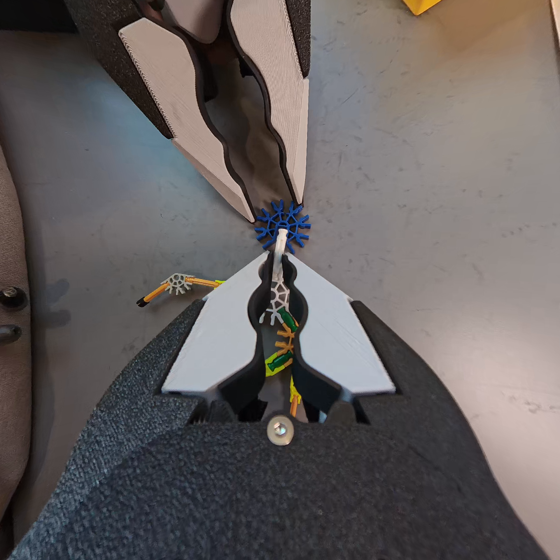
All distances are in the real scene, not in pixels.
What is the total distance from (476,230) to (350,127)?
0.109 m

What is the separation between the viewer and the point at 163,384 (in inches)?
2.56

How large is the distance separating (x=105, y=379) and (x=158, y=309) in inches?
2.44

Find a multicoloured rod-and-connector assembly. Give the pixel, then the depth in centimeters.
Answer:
[277, 298], 15.9 centimeters

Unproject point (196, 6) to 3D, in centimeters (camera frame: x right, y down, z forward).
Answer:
(-4.0, -13.0, 11.2)

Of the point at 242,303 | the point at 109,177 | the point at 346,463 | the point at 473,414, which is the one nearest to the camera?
the point at 346,463

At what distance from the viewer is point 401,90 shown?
0.163 metres

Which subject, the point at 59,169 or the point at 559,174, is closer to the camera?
the point at 559,174

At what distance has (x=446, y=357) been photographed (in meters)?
0.148

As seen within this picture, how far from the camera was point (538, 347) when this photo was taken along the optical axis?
0.144 metres

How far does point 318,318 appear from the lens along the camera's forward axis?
0.088 metres

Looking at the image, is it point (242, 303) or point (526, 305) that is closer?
point (242, 303)

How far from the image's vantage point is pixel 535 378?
143 millimetres

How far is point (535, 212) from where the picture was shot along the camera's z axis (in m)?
0.150

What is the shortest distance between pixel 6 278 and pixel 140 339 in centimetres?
9.3

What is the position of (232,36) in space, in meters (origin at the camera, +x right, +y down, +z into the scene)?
(-0.021, -0.107, 0.103)

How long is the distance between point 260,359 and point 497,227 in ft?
0.577

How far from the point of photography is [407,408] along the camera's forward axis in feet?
0.197

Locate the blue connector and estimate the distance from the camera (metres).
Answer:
(270, 226), 0.164 metres
